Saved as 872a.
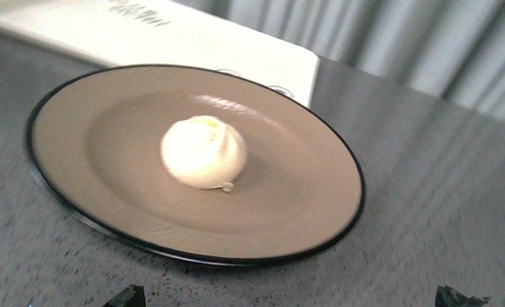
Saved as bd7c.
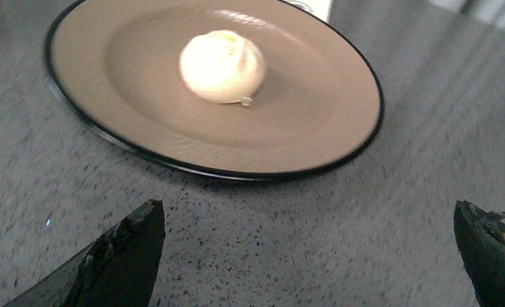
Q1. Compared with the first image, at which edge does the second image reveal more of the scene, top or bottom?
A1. Bottom

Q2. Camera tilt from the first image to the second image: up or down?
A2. Down

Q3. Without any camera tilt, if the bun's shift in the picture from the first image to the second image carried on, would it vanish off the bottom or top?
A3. Top

